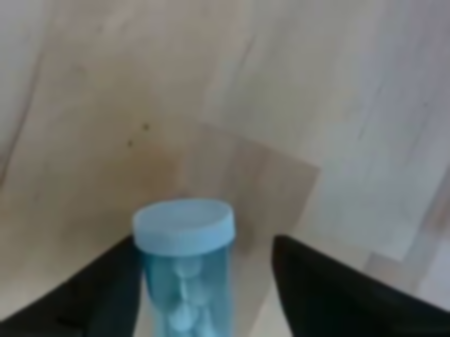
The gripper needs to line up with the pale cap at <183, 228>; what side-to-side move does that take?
Left 1.0 cm
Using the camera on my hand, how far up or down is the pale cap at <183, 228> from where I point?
Up 1.8 cm
